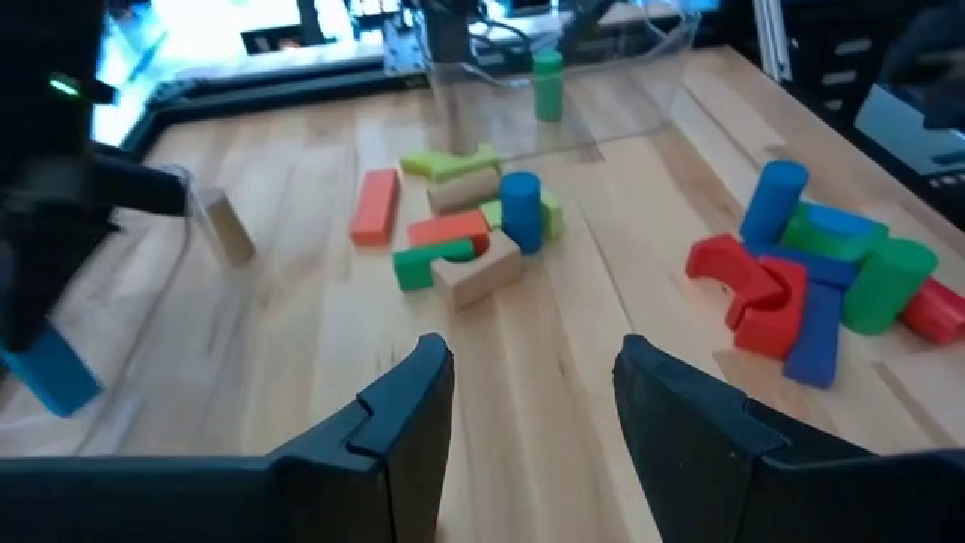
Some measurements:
(1) Suppose the green cylinder located at 899,266 gets flicked horizontally so it crosses the whole picture before leaving. Does it go left or right?
A: right
B: left
Solution: B
(2) After giving the photo a quarter turn to the right, is the gripper below or above the green cylinder located at 899,266?
A: above
B: below
Solution: A
